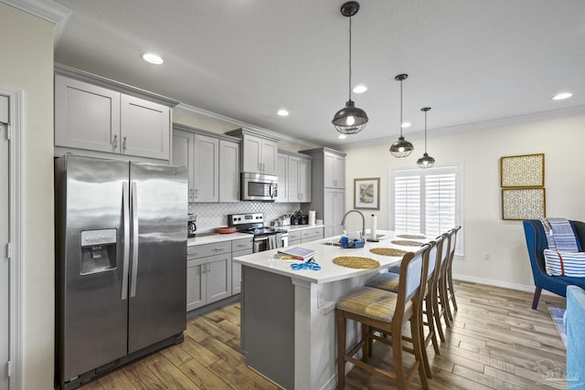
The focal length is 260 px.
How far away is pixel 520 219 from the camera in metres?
3.91

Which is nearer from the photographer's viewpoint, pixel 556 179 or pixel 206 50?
pixel 206 50

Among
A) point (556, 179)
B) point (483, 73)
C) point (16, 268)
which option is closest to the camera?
point (16, 268)

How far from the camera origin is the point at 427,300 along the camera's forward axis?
7.68ft

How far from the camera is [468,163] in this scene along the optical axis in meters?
4.38

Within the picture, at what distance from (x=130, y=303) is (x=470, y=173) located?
5.08 m

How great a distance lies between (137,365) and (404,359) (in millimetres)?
2315

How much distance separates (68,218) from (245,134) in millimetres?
2589

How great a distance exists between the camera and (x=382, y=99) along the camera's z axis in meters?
3.28

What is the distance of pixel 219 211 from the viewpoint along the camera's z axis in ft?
13.3

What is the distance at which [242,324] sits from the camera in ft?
7.08

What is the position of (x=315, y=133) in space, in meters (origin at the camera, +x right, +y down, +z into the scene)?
(0.46, -1.20, 5.04)

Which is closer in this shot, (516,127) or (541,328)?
(541,328)

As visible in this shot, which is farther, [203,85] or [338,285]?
[203,85]

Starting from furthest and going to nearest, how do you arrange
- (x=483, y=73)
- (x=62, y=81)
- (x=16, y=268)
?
1. (x=483, y=73)
2. (x=62, y=81)
3. (x=16, y=268)

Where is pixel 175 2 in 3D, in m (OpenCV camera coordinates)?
(-0.77, -1.27, 1.68)

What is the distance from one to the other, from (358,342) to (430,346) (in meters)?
0.83

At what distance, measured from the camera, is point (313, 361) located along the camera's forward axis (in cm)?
172

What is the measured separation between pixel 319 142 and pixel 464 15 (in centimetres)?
405

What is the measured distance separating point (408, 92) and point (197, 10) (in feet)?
8.02

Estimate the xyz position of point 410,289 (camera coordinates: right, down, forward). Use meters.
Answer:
(0.80, 0.64, 1.73)

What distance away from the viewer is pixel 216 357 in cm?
228

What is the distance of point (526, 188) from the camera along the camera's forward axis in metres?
3.88
